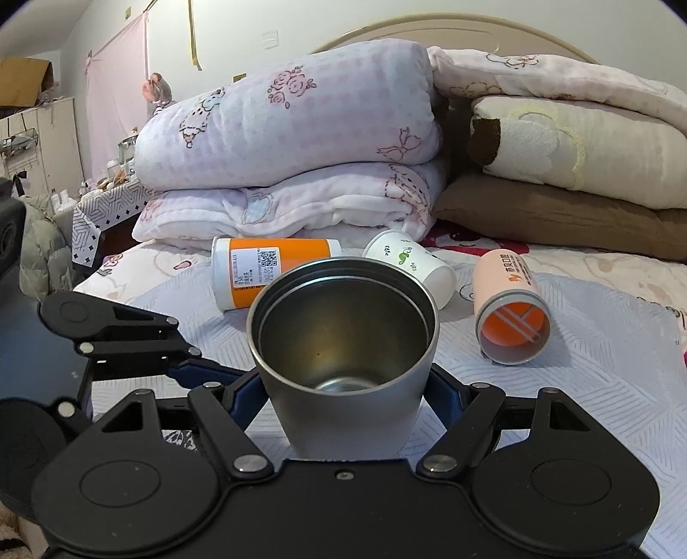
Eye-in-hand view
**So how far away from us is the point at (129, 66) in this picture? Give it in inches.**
roughly 45.8 inches

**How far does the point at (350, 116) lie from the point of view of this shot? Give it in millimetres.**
roughly 386 millimetres

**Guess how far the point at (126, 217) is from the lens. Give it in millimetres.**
roughly 1029 millimetres

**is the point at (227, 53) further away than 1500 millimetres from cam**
no

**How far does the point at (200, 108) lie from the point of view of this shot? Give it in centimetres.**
roughly 46.6 centimetres

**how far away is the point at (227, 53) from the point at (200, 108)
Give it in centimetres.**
roughly 87.2 centimetres

